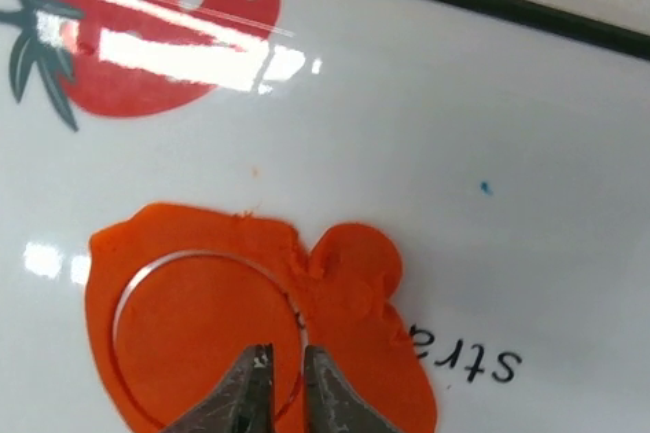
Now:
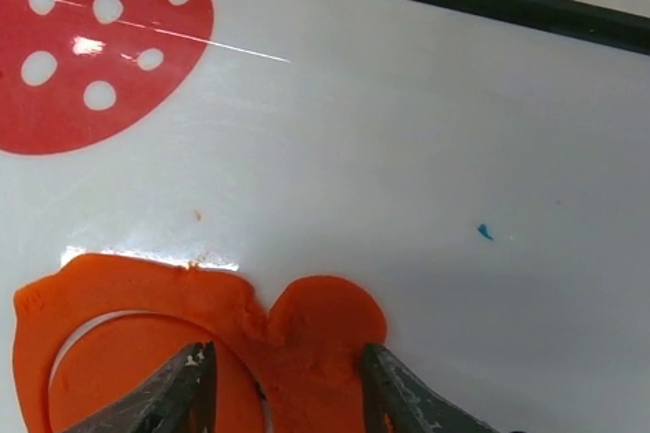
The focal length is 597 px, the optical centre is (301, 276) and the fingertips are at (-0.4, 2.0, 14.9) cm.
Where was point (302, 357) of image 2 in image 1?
[335, 291]
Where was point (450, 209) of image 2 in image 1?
[458, 171]
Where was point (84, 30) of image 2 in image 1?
[168, 16]
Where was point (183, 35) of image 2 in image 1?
[251, 23]
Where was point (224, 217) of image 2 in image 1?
[276, 174]
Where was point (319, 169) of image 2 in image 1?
[356, 136]
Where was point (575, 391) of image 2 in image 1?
[553, 317]
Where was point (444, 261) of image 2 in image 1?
[452, 213]
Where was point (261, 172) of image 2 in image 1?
[309, 137]
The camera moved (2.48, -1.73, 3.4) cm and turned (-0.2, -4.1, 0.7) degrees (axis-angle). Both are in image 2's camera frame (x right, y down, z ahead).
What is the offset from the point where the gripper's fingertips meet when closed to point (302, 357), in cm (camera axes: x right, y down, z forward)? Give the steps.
Match in image 1: (335, 291)
Lens distortion: small
Without the rotation = (335, 291) rotated by (0.2, 4.1, -0.7) degrees = (378, 288)
Disparity in x = 378 - 302 = 76 px
Pixels from centre = 378 - 301 = 77 px
Depth = (focal length · move right - pixels from centre · move ahead) / disparity = (597 · 2.48 - 77 · 3.4) / 76 = (1480.56 - 261.8) / 76 = 1218.76 / 76 = 16.0 cm
Right of the camera = (x - centre x) · depth / focal length = (302 - 301) · 16.0 / 597 = 0.0 cm
Down from the camera = (y - centre y) · depth / focal length = (357 - 276) · 16.0 / 597 = 2.2 cm
From the fingertips = (right, down, depth) - fingertips = (0.0, 2.2, 16.0) - (-0.4, 2.0, 14.9) = (0.4, 0.2, 1.1) cm
Is that point where the fingertips would close? maybe
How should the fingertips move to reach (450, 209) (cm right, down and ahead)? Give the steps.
Match in image 1: (458, 171)
Lens distortion: small
Without the rotation = (458, 171) rotated by (0.2, 4.1, -0.7) degrees = (503, 164)
Disparity in x = 503 - 450 = 53 px
Pixels from centre = 503 - 301 = 202 px
Depth = (focal length · move right - pixels from centre · move ahead) / disparity = (597 · 2.48 - 202 · 3.4) / 53 = (1480.56 - 686.8) / 53 = 793.76 / 53 = 15.0 cm
Right of the camera = (x - centre x) · depth / focal length = (450 - 301) · 15.0 / 597 = 3.7 cm
Down from the camera = (y - centre y) · depth / focal length = (209 - 276) · 15.0 / 597 = -1.7 cm
From the fingertips = (right, down, depth) - fingertips = (3.7, -1.7, 15.0) - (-0.4, 2.0, 14.9) = (4.1, -3.7, 0.1) cm
Is that point where the fingertips would close? no
